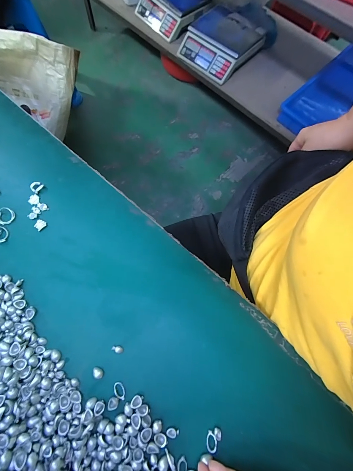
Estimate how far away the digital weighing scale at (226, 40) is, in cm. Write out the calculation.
Opposite edges: (191, 23), (247, 60)
Actual size ≈ 30.5 cm
Size in pixels = √((247 − 191)² + (60 − 23)²) = 67 px
Focal length ≈ 220 px
Distance from the camera = focal length × actual size ÷ size in pixels = 220 × 30.5 ÷ 67 = 100.1 cm
